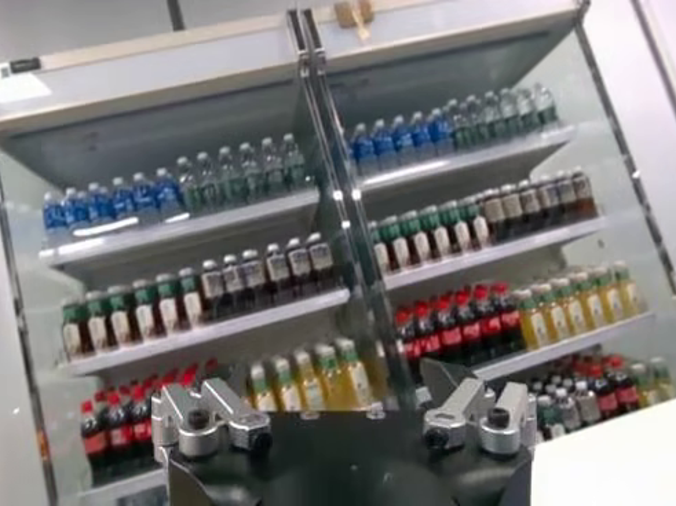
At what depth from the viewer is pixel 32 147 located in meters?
1.281

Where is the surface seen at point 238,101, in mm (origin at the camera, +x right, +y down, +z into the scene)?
(-309, -470, 1391)

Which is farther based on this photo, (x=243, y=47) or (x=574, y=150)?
(x=574, y=150)

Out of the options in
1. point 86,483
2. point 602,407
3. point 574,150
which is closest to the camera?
point 86,483

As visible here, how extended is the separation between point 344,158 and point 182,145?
22.22 inches

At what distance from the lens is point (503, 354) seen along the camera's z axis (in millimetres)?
1502

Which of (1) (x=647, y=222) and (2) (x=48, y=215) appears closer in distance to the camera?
(2) (x=48, y=215)

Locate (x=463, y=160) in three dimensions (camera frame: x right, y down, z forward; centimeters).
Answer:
(43.1, -32.2, 161.4)

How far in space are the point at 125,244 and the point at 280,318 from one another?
1.725ft

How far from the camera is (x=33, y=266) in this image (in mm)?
1229

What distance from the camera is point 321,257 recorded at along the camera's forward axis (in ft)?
4.789

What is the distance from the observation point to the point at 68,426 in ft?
3.943

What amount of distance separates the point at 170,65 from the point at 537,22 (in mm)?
1151

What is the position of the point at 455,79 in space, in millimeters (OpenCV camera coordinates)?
(414, -621, 1659)

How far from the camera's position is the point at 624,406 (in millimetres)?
1508

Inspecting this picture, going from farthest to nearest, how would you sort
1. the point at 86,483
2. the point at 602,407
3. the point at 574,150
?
the point at 574,150
the point at 602,407
the point at 86,483

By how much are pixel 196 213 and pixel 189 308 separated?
308 mm

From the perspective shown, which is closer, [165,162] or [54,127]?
[54,127]

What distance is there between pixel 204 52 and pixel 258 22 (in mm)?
186

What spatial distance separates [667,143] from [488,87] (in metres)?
1.257

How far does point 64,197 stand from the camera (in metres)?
1.343

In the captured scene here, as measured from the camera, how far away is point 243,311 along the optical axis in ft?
4.602

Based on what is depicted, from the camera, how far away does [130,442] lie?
4.066 feet
